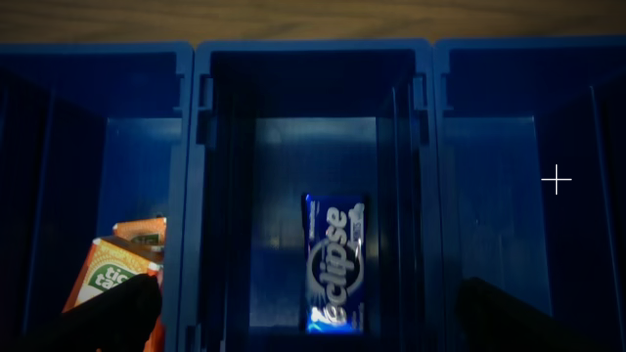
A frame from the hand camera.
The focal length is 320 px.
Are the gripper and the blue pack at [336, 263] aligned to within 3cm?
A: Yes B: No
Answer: B: No
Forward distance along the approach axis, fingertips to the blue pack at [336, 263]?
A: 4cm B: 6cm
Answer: B: 6cm
